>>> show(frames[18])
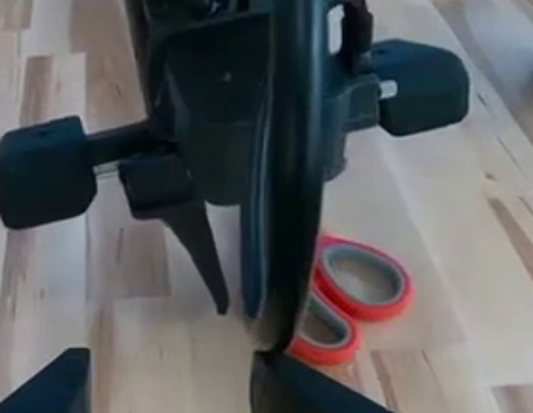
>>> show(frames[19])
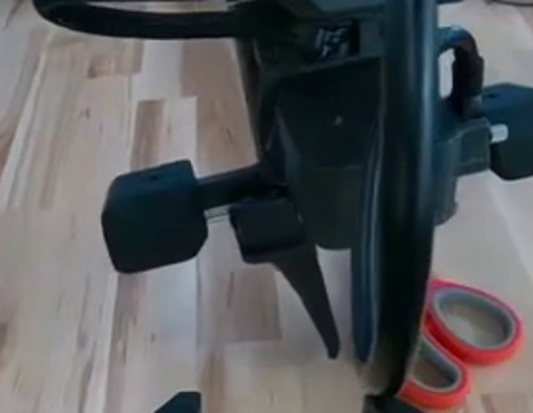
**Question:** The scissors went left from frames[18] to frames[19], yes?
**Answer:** No

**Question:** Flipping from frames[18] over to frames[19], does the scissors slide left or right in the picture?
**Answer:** Right

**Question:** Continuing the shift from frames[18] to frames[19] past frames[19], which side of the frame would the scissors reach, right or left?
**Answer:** Right

